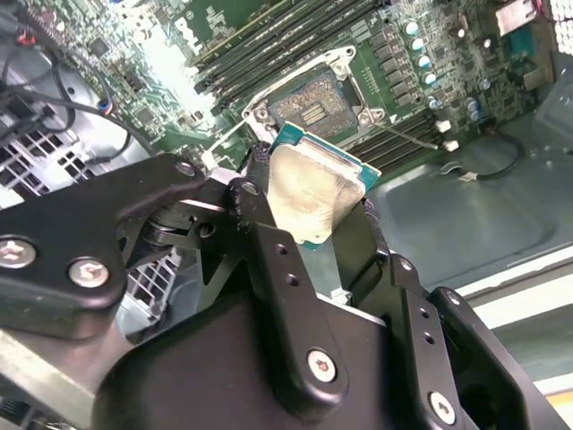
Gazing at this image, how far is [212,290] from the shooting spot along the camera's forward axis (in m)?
0.099

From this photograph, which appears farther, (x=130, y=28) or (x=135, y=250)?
(x=130, y=28)

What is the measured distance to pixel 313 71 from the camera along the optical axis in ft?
0.898

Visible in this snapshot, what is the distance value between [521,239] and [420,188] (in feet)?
0.332

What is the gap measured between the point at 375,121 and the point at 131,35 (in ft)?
0.659

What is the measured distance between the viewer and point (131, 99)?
0.951ft

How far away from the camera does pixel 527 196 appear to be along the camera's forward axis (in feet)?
0.770

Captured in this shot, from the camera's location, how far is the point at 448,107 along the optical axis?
286 mm

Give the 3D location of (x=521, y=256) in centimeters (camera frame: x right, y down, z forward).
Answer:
(13.5, 2.5, 20.0)

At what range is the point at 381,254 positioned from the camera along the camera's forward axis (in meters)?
0.125

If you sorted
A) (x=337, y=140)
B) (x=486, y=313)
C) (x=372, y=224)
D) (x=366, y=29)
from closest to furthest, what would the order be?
(x=372, y=224)
(x=486, y=313)
(x=366, y=29)
(x=337, y=140)

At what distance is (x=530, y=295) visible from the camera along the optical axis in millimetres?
199

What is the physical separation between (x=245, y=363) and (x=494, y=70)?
0.303m

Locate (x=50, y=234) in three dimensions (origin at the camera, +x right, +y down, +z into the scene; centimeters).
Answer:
(-4.2, 0.4, 6.3)

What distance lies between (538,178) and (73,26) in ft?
1.145

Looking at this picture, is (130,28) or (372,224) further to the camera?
(130,28)

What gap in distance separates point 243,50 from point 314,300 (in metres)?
0.237

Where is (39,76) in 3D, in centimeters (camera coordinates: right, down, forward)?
(-19.5, -10.9, 27.9)

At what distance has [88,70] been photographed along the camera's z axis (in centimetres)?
27.7

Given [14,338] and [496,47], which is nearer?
[14,338]

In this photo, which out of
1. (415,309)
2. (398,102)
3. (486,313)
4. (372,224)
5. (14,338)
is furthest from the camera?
(398,102)

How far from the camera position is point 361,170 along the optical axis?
14.3 cm
